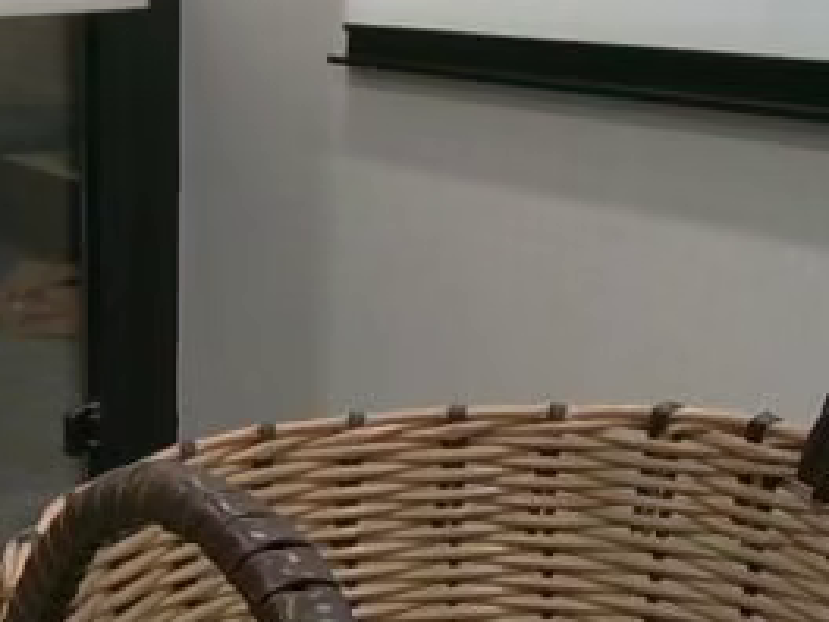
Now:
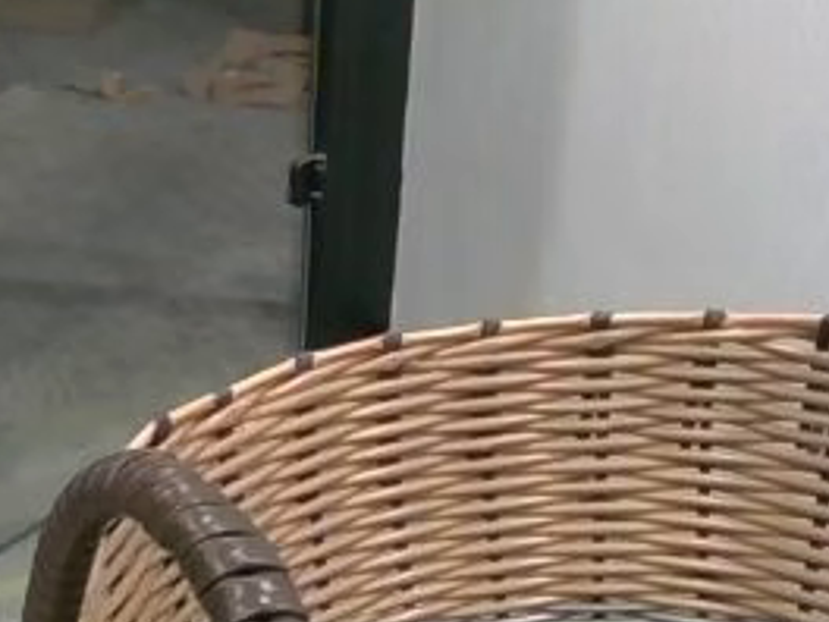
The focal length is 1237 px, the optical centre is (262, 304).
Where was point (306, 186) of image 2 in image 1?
[82, 435]
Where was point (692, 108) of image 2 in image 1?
[438, 354]
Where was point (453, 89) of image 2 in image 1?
[220, 334]
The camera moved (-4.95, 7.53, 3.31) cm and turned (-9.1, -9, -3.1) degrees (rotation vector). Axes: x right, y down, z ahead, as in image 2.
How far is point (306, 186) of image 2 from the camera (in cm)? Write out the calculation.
In image 1: (82, 435)
Lens distortion: small
Without the rotation = (82, 435) rotated by (9.1, 9, 3.1) degrees = (277, 233)
Disparity in y = 233 - 186 = 47 px
Pixels from centre = 233 - 304 = -71 px
Depth = (focal length * move down - pixels from centre * move ahead) / disparity = (1237 * 7.53 - (-71) * 3.31) / 47 = (9314.61 - (-235.01)) / 47 = 9549.62 / 47 = 203.2 cm
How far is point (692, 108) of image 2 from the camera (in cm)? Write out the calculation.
In image 1: (438, 354)
Lens distortion: small
Without the rotation = (438, 354) rotated by (9.1, 9, 3.1) degrees = (647, 170)
Disparity in y = 170 - 108 = 62 px
Pixels from centre = 170 - 304 = -134 px
Depth = (focal length * move down - pixels from centre * move ahead) / disparity = (1237 * 7.53 - (-134) * 3.31) / 62 = (9314.61 - (-443.54)) / 62 = 9758.15 / 62 = 157.4 cm
